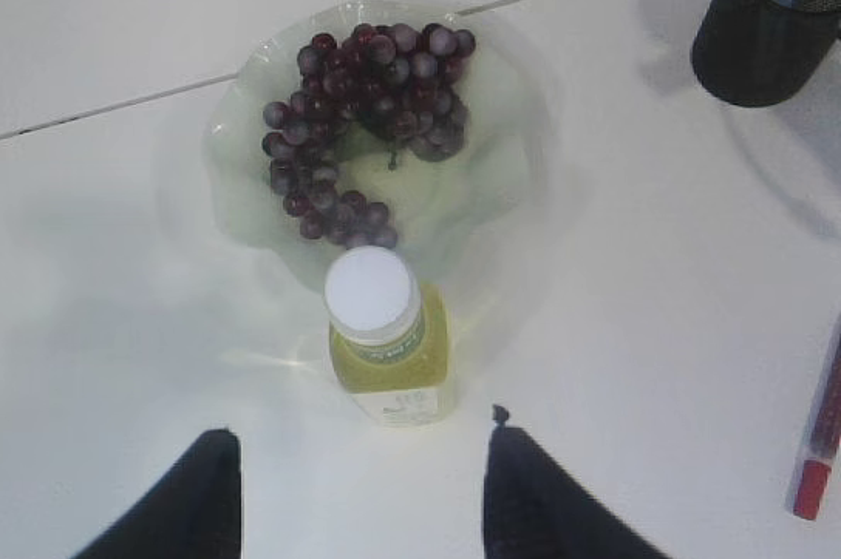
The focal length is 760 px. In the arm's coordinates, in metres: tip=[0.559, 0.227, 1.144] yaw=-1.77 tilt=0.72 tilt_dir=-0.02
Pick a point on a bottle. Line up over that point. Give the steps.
Bottle: pixel (382, 345)
Spot straight below the gripper: (445, 536)
Error right in the image ≈ -0.019 m
Error up in the image ≈ 0.076 m
Image right, in the arm's axes = (cos(yaw), sin(yaw)) = (cos(-1.77), sin(-1.77)) = (-0.198, -0.980)
Image up, in the arm's axes = (-sin(yaw), cos(yaw)) = (0.980, -0.198)
Move = error right × image right + error up × image up = -0.019 × (-0.198, -0.980) + 0.076 × (0.980, -0.198) = (0.078, 0.004) m
New position = tip + move = (0.559, 0.227) + (0.078, 0.004) = (0.637, 0.231) m
Distance to move = √(0.078² + 0.004²) = 0.078 m
Already lined up (within 0.02 m)? 0.078 ≥ 0.02, so no
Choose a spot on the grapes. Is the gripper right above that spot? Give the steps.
Grapes: pixel (362, 110)
Spot straight below the gripper: (445, 536)
Error right in the image ≈ -0.046 m
Error up in the image ≈ 0.273 m
Image right, in the arm's axes = (cos(yaw), sin(yaw)) = (cos(-1.77), sin(-1.77)) = (-0.198, -0.980)
Image up, in the arm's axes = (-sin(yaw), cos(yaw)) = (0.980, -0.198)
Move = error right × image right + error up × image up = -0.046 × (-0.198, -0.980) + 0.273 × (0.980, -0.198) = (0.277, -0.009) m
New position = tip + move = (0.559, 0.227) + (0.277, -0.009) = (0.836, 0.218) m
Distance to move = √(0.277² + (-0.009)²) = 0.277 m
Lined up (within 0.02 m)? 0.277 ≥ 0.02, so no
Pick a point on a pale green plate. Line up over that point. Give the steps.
Pale green plate: pixel (238, 172)
Spot straight below the gripper: (445, 536)
Error right in the image ≈ -0.137 m
Error up in the image ≈ 0.244 m
Image right, in the arm's axes = (cos(yaw), sin(yaw)) = (cos(-1.77), sin(-1.77)) = (-0.198, -0.980)
Image up, in the arm's axes = (-sin(yaw), cos(yaw)) = (0.980, -0.198)
Move = error right × image right + error up × image up = -0.137 × (-0.198, -0.980) + 0.244 × (0.980, -0.198) = (0.266, 0.086) m
New position = tip + move = (0.559, 0.227) + (0.266, 0.086) = (0.825, 0.313) m
Distance to move = √(0.266² + 0.086²) = 0.280 m
Already lined up (within 0.02 m)? 0.280 ≥ 0.02, so no
